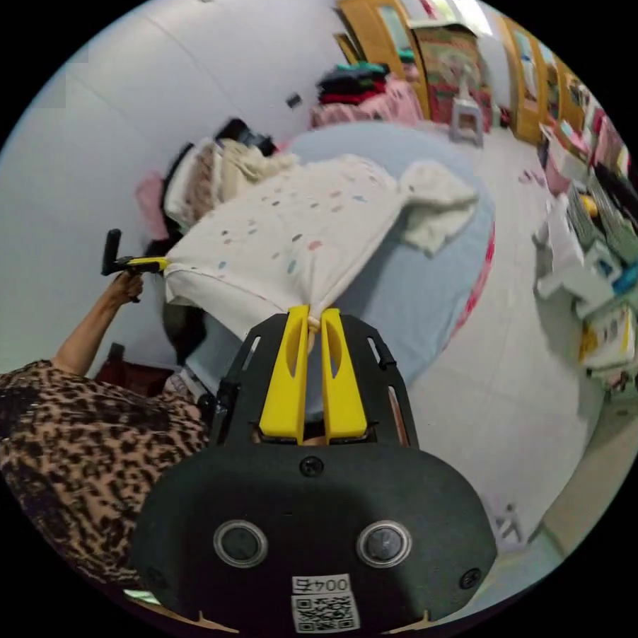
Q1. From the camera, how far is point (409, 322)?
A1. 0.413 m or so.

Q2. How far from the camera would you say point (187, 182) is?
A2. About 0.557 m.

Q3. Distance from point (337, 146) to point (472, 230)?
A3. ~0.737 m

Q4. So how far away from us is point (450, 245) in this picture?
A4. Estimated at 0.412 m.

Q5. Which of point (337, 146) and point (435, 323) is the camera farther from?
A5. My answer is point (337, 146).

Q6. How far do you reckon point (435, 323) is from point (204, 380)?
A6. About 0.747 m.

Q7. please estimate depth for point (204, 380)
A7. Looks like 0.632 m.

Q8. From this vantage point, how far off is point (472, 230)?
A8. It's about 0.394 m away.

